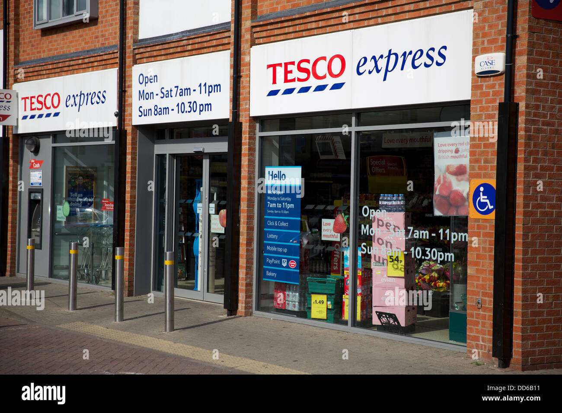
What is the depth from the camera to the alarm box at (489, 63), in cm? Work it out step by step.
Edges: (474, 65), (505, 65)
Real size across the line of sight ≈ 35.5 cm
Apparent size = 505 − 474 = 31 px
Focal length ≈ 590 px
Depth = focal length × real size / apparent size = 590 × 35.5 / 31 = 675.6 cm
